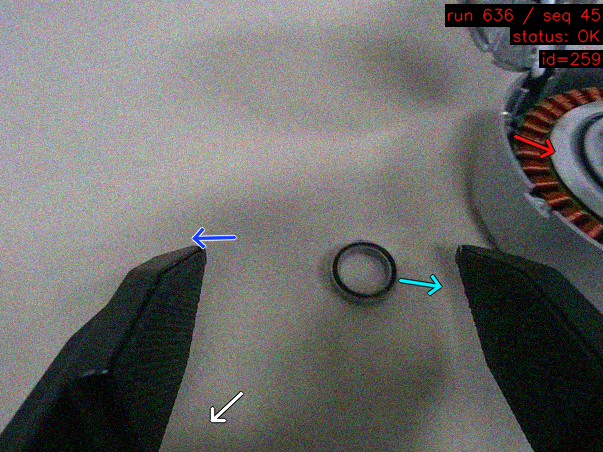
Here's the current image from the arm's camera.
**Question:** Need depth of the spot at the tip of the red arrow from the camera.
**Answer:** roughly 109 mm

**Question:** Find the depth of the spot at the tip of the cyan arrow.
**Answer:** roughly 109 mm

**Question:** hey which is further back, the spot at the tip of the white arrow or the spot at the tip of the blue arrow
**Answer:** the spot at the tip of the blue arrow

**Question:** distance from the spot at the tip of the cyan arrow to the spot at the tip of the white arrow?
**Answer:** roughly 71 mm

